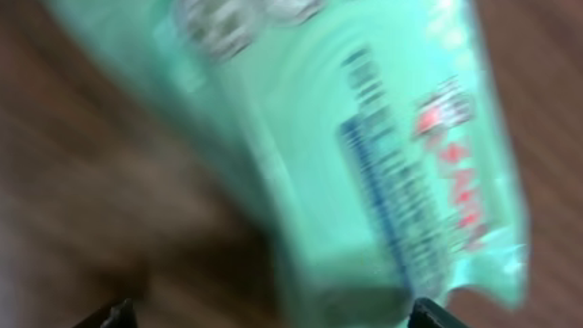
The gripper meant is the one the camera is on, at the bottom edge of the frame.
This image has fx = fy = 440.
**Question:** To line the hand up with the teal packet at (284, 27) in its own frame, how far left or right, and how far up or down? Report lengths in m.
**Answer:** Right: 0.003 m, up: 0.059 m.

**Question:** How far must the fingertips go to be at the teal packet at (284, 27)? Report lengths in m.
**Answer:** About 0.061 m.

